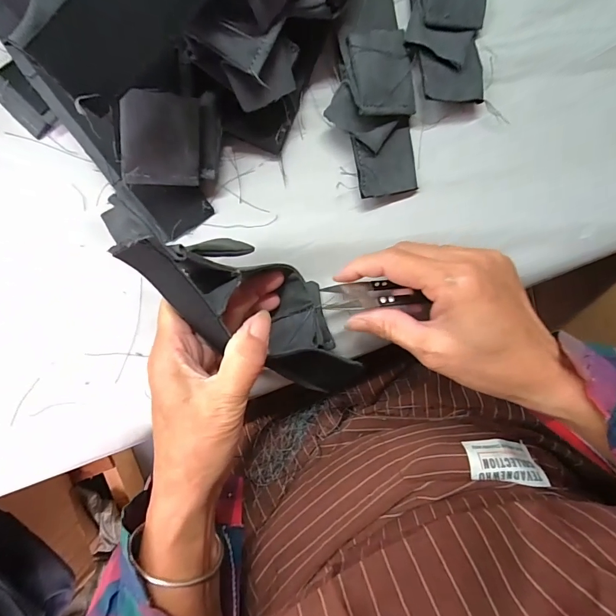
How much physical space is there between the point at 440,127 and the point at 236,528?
346mm

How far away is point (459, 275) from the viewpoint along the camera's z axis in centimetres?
20.2

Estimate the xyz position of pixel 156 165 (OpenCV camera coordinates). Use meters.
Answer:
(-0.095, -0.090, 0.239)

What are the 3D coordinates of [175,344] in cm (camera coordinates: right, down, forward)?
(-7.6, 2.1, 21.7)

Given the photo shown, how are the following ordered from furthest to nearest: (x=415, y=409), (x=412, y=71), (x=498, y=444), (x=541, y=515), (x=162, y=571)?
(x=415, y=409)
(x=498, y=444)
(x=412, y=71)
(x=162, y=571)
(x=541, y=515)

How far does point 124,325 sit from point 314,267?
14.4 centimetres

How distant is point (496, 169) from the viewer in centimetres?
27.4

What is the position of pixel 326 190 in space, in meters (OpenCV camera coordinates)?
(0.013, -0.085, 0.272)

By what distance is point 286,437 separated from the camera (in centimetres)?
35.8

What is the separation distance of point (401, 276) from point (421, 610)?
0.516ft

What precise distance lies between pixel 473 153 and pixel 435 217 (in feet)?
0.18

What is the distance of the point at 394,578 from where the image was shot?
17.0 cm

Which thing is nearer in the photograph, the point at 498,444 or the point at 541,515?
the point at 541,515

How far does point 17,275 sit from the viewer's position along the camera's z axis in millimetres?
270

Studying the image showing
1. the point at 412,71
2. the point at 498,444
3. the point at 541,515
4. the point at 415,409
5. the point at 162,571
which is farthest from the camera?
the point at 415,409

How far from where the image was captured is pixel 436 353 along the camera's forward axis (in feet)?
0.71

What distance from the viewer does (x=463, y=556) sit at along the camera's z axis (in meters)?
0.17

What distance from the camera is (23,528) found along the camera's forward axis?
66.0 centimetres

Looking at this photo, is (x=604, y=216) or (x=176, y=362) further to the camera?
(x=604, y=216)

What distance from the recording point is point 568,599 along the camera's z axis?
150 mm

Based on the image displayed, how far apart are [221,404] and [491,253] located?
178 mm

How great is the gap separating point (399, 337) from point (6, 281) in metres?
0.28
